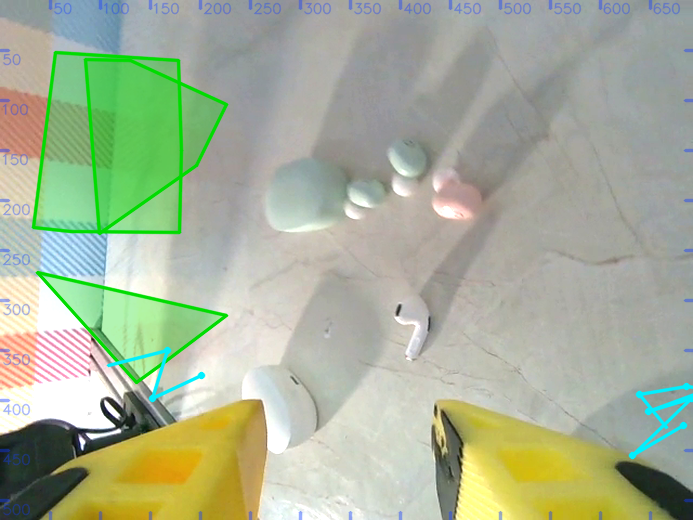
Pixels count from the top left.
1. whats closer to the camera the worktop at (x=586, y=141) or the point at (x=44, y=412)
The worktop at (x=586, y=141)
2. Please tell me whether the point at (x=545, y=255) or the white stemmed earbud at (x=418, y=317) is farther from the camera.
The white stemmed earbud at (x=418, y=317)
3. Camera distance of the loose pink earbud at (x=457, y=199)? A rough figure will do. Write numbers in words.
Eighteen centimetres
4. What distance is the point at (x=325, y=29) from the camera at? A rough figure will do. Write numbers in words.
Twenty-seven centimetres
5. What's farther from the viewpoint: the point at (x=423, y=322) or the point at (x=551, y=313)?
The point at (x=423, y=322)
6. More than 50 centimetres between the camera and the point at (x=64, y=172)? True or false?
True
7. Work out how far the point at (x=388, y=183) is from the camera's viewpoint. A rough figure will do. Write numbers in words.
Twenty-three centimetres
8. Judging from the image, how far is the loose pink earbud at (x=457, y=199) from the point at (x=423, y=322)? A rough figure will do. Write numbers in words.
Six centimetres
